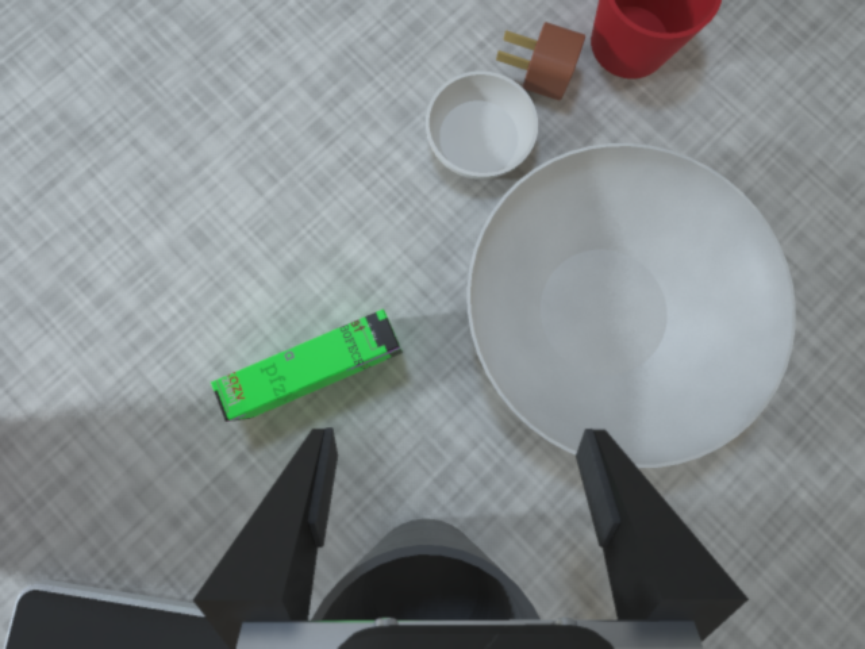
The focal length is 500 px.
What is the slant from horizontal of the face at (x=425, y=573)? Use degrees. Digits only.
0
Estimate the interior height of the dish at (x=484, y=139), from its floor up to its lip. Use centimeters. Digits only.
1.5
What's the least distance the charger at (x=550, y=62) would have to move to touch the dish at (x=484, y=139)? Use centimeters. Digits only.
0.7
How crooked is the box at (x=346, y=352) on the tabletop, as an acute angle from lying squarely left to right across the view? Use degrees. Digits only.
24
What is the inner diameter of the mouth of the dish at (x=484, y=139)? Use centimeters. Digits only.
5.5
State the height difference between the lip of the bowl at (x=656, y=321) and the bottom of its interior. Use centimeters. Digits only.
3.6
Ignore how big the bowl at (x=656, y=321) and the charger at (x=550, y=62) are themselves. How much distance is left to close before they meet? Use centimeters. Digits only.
4.7
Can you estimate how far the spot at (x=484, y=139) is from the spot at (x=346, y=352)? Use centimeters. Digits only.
14.2
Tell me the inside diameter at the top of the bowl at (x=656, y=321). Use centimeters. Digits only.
14.7
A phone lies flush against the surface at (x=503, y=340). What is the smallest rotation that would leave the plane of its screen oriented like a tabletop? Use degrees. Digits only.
37
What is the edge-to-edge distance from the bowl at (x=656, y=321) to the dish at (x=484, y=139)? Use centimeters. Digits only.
2.0
